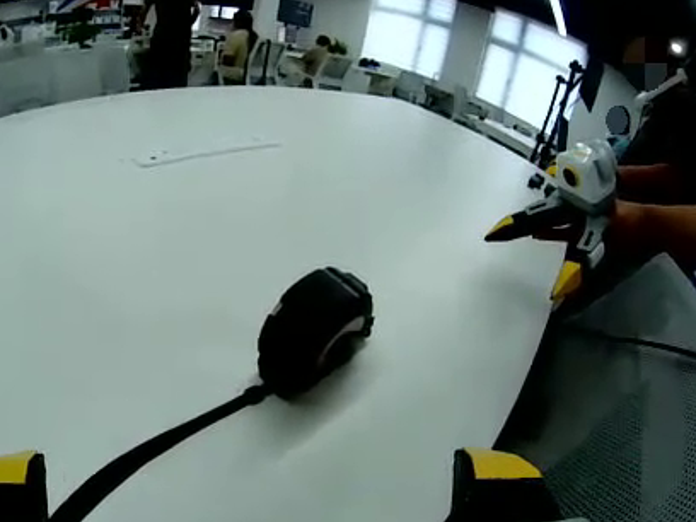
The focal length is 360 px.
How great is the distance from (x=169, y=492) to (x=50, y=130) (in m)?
0.778

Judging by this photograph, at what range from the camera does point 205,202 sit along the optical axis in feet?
1.440

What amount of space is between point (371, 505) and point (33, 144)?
79.0cm

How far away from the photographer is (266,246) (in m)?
0.395

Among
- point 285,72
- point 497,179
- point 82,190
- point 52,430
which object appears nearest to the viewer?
point 52,430

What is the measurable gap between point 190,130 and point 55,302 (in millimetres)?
526

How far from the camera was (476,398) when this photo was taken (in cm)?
30.2

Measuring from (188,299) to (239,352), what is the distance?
0.074 m

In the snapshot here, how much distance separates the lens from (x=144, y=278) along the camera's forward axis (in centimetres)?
29.9

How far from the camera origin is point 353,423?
0.248m

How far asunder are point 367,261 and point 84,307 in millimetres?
308

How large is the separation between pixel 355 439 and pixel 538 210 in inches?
15.59

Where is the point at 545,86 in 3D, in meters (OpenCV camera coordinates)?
(3.240, -2.675, 4.573)

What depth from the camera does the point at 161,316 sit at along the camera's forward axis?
27.2cm

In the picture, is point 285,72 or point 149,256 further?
point 285,72

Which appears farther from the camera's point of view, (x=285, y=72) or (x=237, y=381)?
(x=285, y=72)

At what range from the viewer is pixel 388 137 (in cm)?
98.6

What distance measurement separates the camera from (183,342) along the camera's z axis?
0.259 meters

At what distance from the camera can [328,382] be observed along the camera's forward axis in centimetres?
27.3

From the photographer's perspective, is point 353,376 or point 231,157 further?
point 231,157

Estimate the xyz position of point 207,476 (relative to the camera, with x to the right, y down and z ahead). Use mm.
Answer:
(-81, 135, 182)

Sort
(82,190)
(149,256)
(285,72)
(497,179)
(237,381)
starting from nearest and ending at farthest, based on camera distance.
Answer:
1. (237,381)
2. (149,256)
3. (82,190)
4. (497,179)
5. (285,72)

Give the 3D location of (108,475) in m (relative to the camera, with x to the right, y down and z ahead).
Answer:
(-0.139, 0.133, 0.155)
